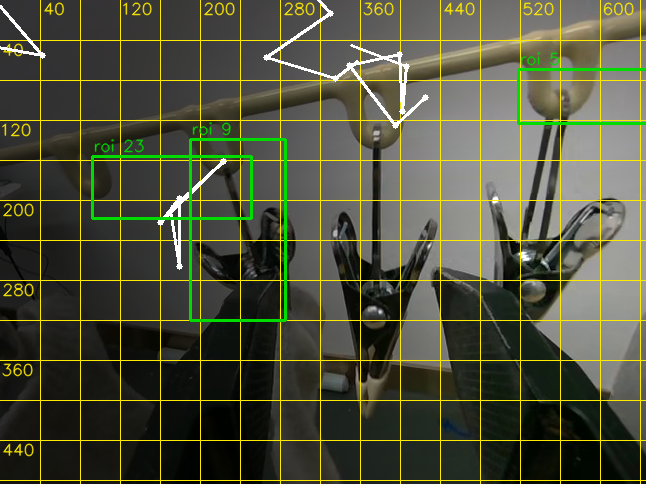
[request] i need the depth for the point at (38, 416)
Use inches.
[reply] 5.2 in
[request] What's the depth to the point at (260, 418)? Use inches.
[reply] 2.9 in
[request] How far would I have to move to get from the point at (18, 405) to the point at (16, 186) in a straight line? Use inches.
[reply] 33.8 in
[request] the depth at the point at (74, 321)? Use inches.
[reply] 5.9 in
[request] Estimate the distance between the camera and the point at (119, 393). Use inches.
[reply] 6.3 in
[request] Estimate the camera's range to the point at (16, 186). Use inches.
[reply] 31.1 in
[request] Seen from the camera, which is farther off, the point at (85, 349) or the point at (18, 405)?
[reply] The point at (85, 349)
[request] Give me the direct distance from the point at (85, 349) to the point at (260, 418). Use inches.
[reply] 4.3 in
